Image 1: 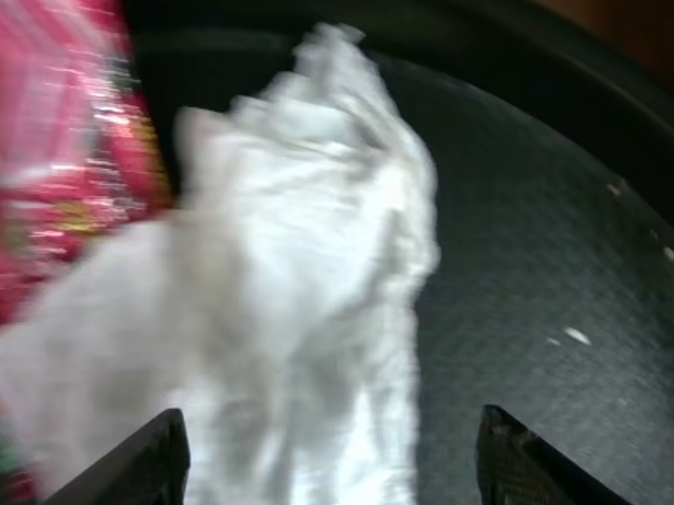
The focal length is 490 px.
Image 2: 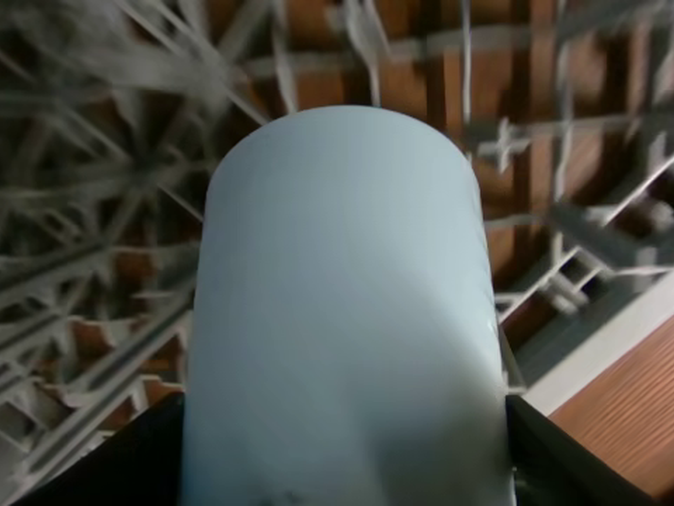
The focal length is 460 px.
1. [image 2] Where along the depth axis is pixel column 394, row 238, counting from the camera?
~8.5 centimeters
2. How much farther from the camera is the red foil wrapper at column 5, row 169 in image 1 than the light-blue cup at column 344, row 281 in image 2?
2.1 centimeters
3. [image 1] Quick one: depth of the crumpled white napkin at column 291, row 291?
~11.5 centimeters
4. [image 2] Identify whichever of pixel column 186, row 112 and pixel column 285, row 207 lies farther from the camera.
pixel column 186, row 112
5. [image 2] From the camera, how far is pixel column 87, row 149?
~24.2 centimeters
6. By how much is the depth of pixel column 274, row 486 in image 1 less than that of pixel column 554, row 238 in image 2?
11.2 centimeters
